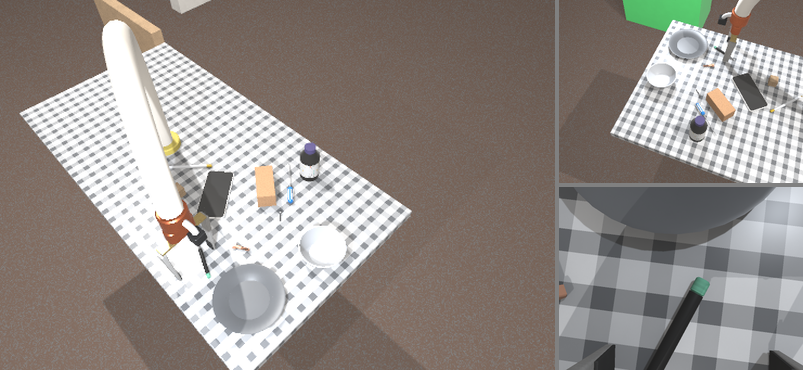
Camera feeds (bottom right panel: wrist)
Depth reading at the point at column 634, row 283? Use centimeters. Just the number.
14.7
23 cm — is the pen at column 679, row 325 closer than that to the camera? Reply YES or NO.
YES.
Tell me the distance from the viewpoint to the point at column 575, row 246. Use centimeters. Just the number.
14.9
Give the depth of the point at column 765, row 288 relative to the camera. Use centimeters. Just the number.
14.6
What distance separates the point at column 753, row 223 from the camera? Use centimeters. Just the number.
14.8
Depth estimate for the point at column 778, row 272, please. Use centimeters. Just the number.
14.6
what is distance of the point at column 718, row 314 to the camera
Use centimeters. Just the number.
14.5
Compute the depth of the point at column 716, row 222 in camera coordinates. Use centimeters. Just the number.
13.1
